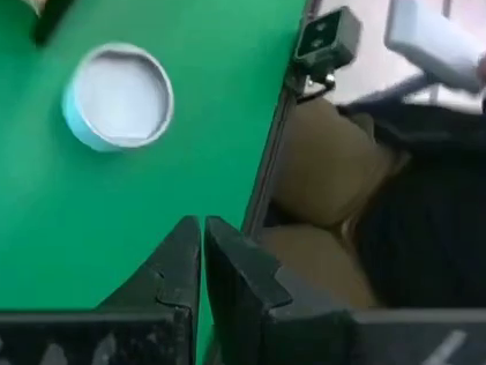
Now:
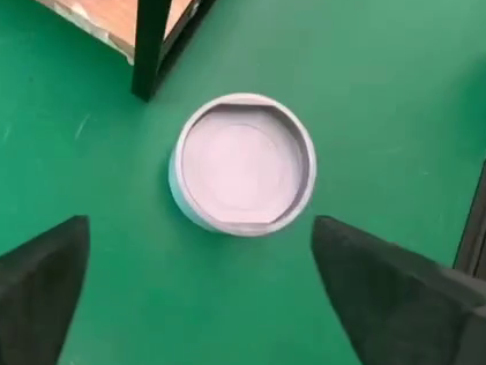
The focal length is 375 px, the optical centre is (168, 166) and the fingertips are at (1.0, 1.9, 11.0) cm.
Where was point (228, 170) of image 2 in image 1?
[112, 102]
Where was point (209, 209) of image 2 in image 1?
[100, 129]
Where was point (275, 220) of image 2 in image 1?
[146, 137]
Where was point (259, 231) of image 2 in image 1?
[135, 144]
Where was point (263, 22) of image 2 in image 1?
out of view
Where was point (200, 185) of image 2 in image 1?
[93, 111]
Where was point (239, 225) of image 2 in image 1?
[122, 140]
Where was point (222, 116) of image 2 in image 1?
[108, 60]
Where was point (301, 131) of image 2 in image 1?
[164, 75]
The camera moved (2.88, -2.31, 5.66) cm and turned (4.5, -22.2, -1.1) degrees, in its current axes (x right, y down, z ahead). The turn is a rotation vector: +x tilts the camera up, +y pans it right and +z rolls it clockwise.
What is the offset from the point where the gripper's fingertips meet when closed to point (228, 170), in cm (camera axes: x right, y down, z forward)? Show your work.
Match in image 1: (112, 102)
Lens distortion: small
Corrected for the turn = (112, 102) rotated by (-4.5, 22.2, 1.1) degrees = (260, 132)
Parallax in y = 132 - 170 = -38 px
Pixels from centre = 132 - 166 = -34 px
Depth = (focal length × move down - pixels from centre × move ahead) / parallax = (375 × (-2.31) - (-34) × 5.66) / (-38) = (-866.25 - (-192.44)) / (-38) = -673.81 / (-38) = 17.7 cm
Right of the camera = (x - centre x) × depth / focal length = (228 - 168) × 17.7 / 375 = 2.8 cm
Down from the camera = (y - centre y) × depth / focal length = (170 - 166) × 17.7 / 375 = 0.2 cm
From the fingertips = (right, down, depth) - fingertips = (2.8, 0.2, 17.7) - (1.0, 1.9, 11.0) = (1.8, -1.7, 6.7) cm
Would the fingertips close on that exact spot? no
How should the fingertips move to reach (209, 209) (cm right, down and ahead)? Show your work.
Match in image 1: (100, 129)
Lens distortion: small
Corrected for the turn = (100, 129) rotated by (-4.5, 22.2, 1.1) degrees = (248, 159)
Parallax in y = 159 - 209 = -50 px
Pixels from centre = 159 - 166 = -7 px
Depth = (focal length × move down - pixels from centre × move ahead) / parallax = (375 × (-2.31) - (-7) × 5.66) / (-50) = (-866.25 - (-39.62)) / (-50) = -826.63 / (-50) = 16.5 cm
Right of the camera = (x - centre x) × depth / focal length = (209 - 168) × 16.5 / 375 = 1.8 cm
Down from the camera = (y - centre y) × depth / focal length = (209 - 166) × 16.5 / 375 = 1.9 cm
From the fingertips = (right, down, depth) - fingertips = (1.8, 1.9, 16.5) - (1.0, 1.9, 11.0) = (0.8, 0.0, 5.5) cm
Would the fingertips close on that exact spot? no
